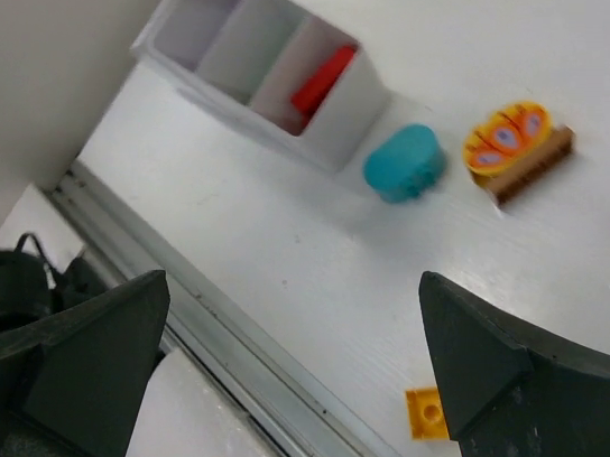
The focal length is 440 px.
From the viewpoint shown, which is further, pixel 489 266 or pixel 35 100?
pixel 35 100

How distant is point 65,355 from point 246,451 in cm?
30.8

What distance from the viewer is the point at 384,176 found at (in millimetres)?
339

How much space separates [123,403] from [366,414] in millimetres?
245

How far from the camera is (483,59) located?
0.363m

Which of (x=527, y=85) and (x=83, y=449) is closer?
(x=83, y=449)

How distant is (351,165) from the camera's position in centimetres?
39.5

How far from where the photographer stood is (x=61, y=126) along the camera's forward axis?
0.638 meters

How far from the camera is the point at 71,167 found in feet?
2.107

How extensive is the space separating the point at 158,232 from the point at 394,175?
0.930 ft

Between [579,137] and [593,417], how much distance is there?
31.0 centimetres

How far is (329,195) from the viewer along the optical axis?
397mm

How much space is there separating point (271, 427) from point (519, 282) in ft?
0.737

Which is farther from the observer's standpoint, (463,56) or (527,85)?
(463,56)

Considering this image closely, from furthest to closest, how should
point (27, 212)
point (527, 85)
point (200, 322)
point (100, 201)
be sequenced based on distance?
point (27, 212)
point (100, 201)
point (200, 322)
point (527, 85)

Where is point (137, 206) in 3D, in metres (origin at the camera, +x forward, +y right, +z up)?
(0.524, -0.199, 0.026)

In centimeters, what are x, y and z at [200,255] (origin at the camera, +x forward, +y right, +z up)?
(45.1, -10.7, -2.8)

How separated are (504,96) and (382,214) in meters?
0.133

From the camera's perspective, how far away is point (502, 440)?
0.279 feet

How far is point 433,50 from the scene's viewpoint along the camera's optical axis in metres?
0.389

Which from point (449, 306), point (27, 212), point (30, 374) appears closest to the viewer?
point (30, 374)

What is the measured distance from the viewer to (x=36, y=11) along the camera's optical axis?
558 mm

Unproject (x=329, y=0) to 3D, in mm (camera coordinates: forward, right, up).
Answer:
(471, 26, 246)
